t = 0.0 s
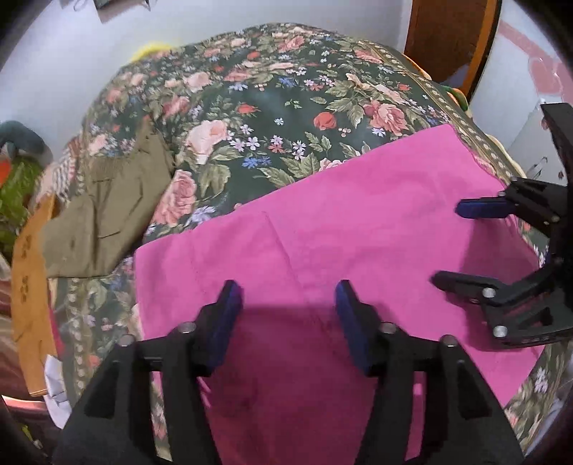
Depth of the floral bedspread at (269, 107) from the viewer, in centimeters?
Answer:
22.1
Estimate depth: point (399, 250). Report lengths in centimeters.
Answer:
14.2
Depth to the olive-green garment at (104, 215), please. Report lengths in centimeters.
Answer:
26.0
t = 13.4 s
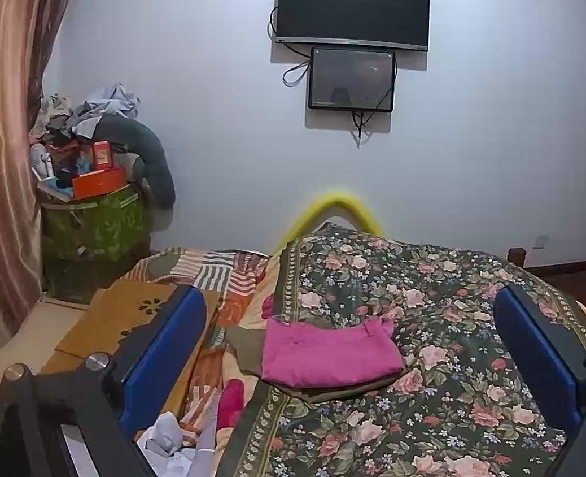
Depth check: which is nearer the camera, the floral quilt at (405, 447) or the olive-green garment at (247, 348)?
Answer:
floral quilt
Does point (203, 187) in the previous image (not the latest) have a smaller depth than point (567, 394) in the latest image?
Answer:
No
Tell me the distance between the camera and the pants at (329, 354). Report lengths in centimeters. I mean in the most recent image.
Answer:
63.4
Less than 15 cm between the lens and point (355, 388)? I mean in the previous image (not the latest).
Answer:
Yes
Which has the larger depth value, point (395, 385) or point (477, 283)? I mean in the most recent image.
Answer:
point (477, 283)
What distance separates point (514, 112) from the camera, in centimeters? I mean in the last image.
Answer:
149.2
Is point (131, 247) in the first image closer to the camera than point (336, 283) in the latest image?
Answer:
Yes
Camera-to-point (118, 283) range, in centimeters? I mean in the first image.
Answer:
22.0
